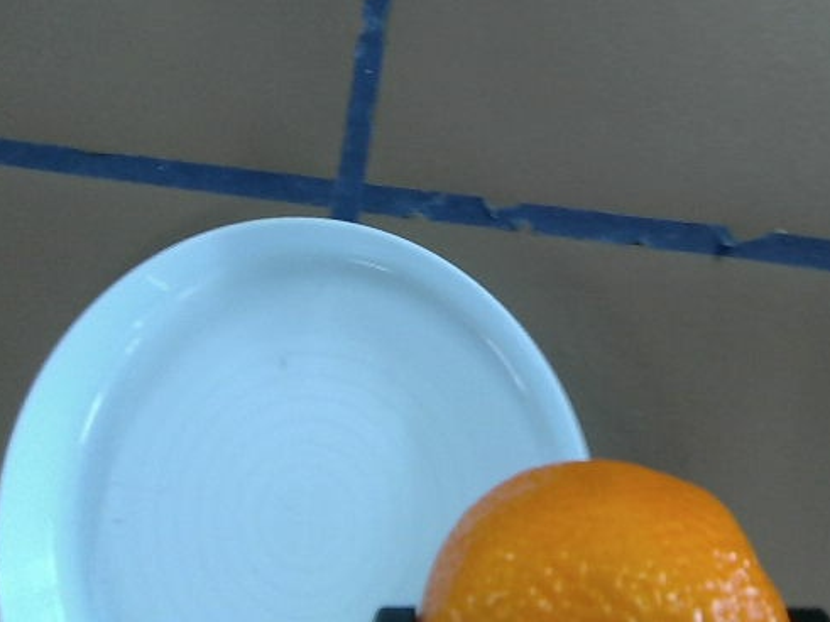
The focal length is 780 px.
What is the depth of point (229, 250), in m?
0.253
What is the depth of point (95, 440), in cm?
25.9
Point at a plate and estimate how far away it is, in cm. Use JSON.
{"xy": [257, 435], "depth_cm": 25.6}
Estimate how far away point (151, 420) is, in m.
0.260
